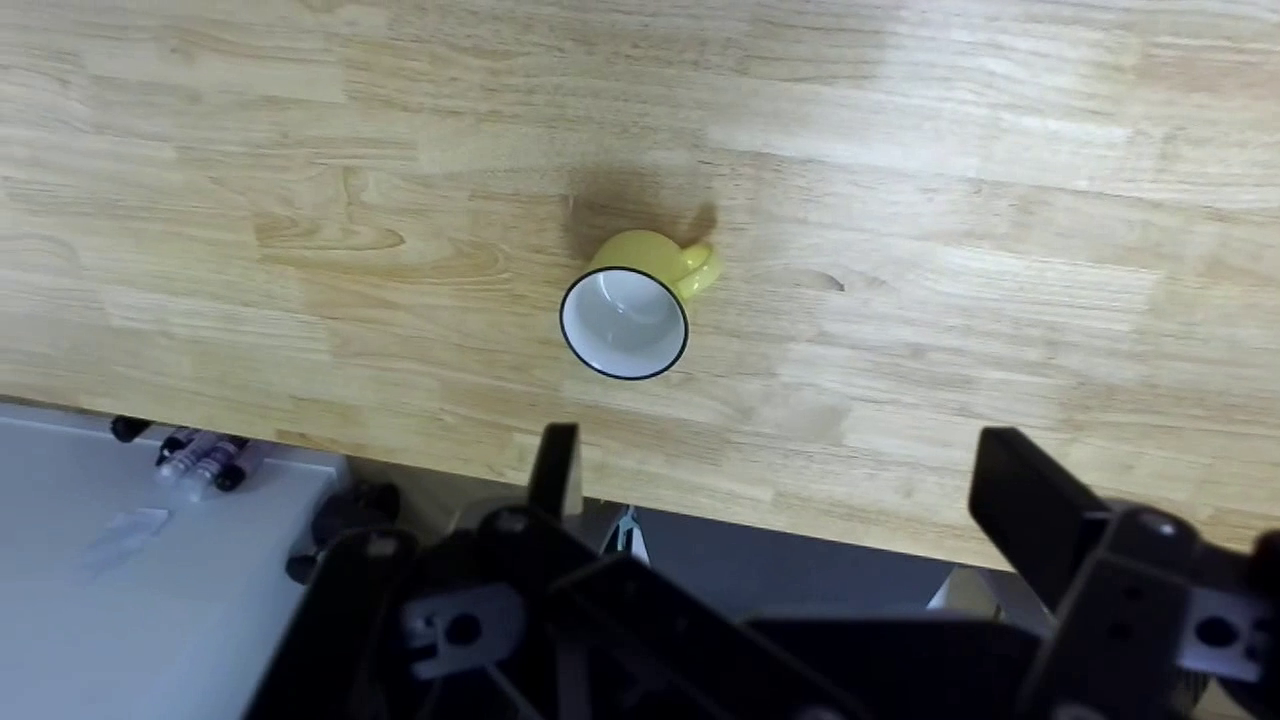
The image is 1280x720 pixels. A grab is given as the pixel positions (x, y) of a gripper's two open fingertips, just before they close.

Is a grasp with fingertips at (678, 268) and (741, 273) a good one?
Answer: No

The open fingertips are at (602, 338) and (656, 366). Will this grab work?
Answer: No

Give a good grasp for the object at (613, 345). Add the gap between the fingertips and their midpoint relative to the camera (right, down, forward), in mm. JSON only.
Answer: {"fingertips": [[639, 218], [643, 288]], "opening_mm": 55, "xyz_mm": [-2, -80, 535]}

